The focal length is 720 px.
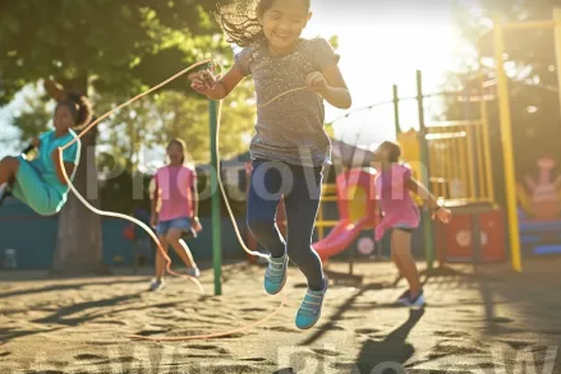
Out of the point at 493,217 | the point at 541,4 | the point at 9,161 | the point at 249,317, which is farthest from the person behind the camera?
the point at 541,4

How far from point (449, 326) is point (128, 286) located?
578 cm

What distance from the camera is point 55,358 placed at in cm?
414

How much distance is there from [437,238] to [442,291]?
377 centimetres

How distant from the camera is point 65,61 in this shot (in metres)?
12.8

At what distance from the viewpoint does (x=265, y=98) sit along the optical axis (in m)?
3.74

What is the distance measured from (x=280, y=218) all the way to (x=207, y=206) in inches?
347

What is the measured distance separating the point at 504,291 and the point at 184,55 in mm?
9635

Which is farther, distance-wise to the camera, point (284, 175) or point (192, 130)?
point (192, 130)

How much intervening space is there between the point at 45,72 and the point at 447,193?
736 centimetres

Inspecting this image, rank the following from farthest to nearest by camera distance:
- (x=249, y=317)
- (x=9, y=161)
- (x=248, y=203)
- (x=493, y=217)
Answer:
(x=493, y=217)
(x=249, y=317)
(x=9, y=161)
(x=248, y=203)

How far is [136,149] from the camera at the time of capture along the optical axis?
107 ft

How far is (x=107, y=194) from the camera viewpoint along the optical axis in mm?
19410

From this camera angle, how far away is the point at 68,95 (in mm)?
6123

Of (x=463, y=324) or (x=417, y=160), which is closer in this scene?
(x=463, y=324)

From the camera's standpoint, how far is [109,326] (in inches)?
220

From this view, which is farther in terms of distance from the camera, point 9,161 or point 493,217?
point 493,217

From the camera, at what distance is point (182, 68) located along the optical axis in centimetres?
1538

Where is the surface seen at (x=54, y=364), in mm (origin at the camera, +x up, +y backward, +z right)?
(-983, -3945, -1252)

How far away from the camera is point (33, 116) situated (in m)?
32.7

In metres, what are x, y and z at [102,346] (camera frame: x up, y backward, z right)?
(-1.02, -4.55, -1.13)

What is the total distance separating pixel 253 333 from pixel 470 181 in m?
7.53

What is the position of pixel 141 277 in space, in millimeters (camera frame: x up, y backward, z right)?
(-1572, -12368, -2415)
